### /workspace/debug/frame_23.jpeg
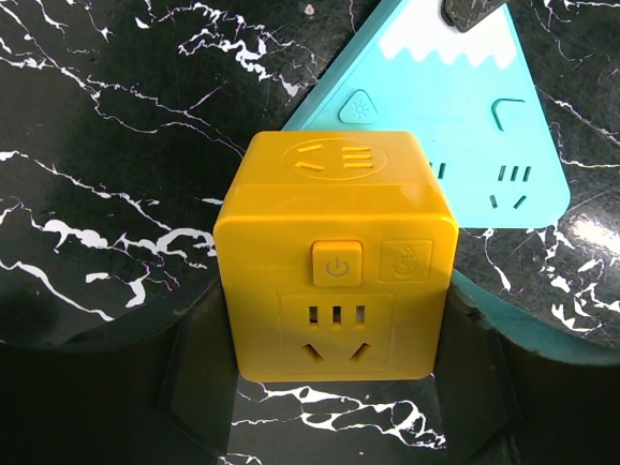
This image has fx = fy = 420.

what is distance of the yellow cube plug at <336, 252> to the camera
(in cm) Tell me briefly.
9.8 cm.

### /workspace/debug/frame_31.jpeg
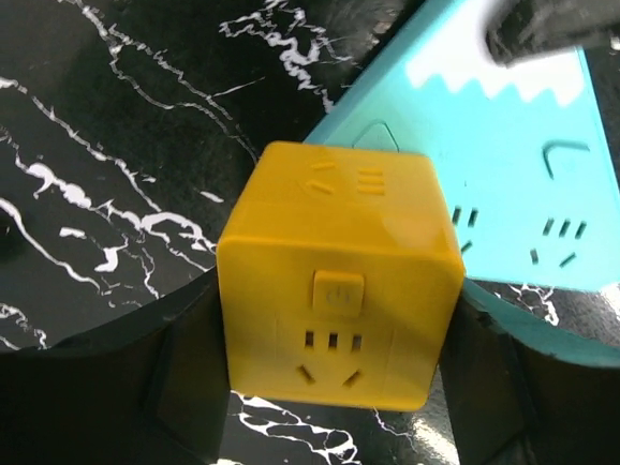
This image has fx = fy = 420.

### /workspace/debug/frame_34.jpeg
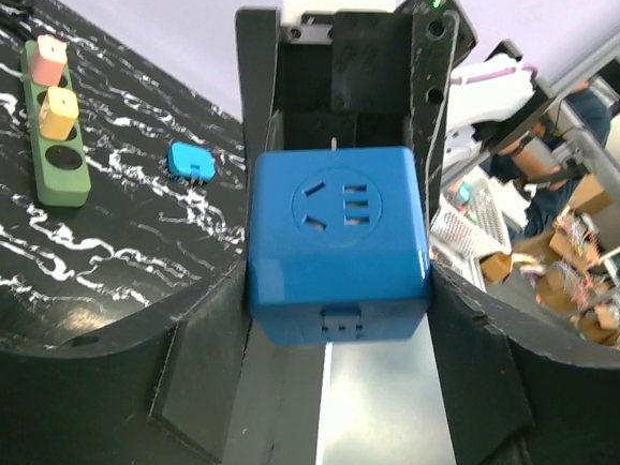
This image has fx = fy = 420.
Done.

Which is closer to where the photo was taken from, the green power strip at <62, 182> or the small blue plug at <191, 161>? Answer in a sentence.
It looks like the green power strip is nearer.

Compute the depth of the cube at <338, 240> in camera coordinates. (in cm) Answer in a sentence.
The camera is 13.7 cm from the cube at <338, 240>.

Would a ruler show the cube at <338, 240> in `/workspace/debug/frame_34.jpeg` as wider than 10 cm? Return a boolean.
False

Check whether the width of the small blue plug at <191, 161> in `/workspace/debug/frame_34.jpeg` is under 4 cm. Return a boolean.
False

